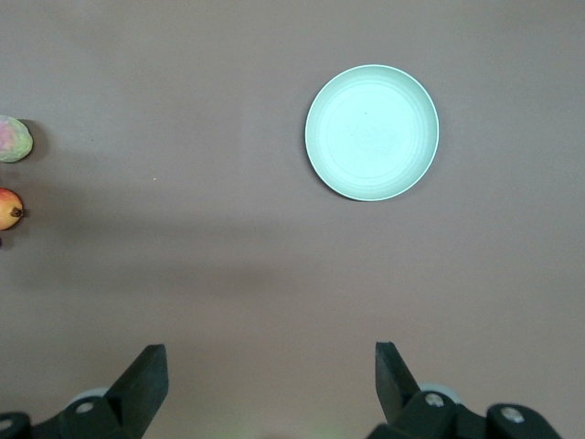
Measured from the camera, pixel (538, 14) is 57.8 cm away.
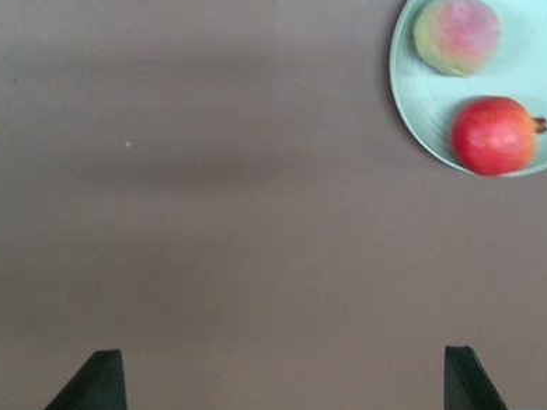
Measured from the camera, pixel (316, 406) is 65.4 cm away.
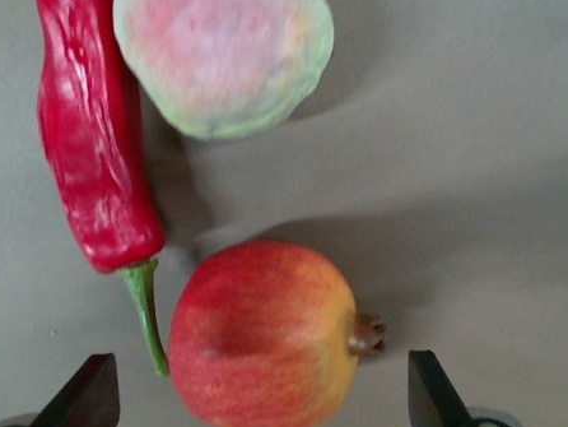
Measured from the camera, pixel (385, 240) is 21.7 cm away.
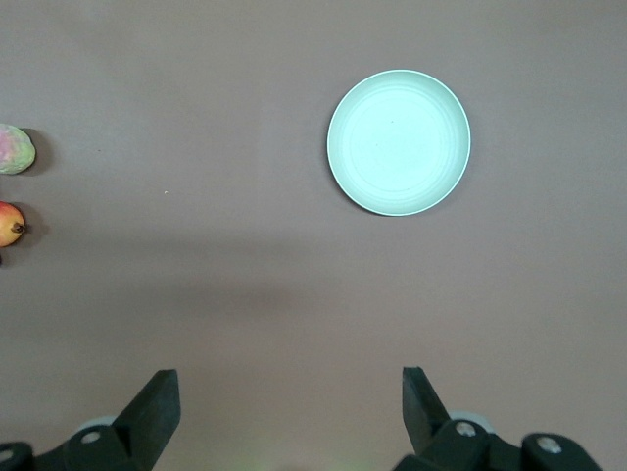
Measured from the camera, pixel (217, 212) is 63.4 cm away.
